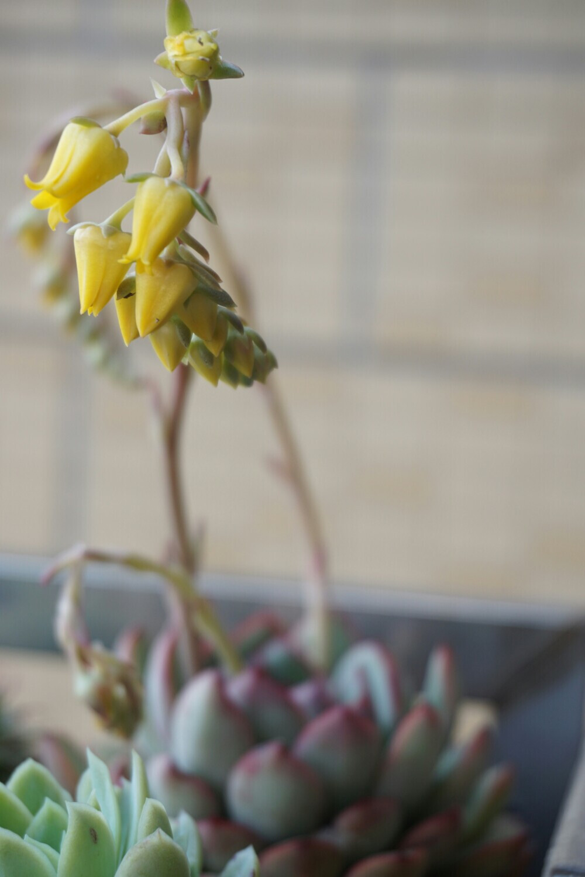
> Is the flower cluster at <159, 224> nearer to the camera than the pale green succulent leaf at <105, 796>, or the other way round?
The flower cluster
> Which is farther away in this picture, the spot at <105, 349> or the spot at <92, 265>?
The spot at <105, 349>
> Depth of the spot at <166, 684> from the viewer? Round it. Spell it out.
Twenty-eight centimetres
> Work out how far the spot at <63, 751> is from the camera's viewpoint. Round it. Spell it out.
Twenty-six centimetres
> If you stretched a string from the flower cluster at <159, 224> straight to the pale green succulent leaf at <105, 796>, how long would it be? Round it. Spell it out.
Nine centimetres
